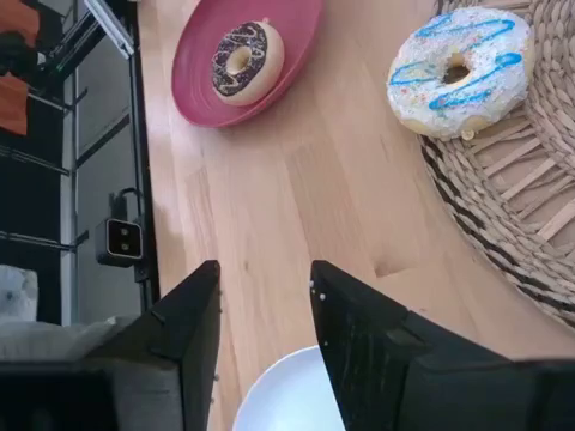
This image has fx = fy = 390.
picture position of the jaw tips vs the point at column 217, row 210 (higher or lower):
lower
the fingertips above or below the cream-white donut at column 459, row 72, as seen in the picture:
below
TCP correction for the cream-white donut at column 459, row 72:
13.3 centimetres to the right, then 5.4 centimetres up
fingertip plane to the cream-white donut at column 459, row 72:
16.6 centimetres
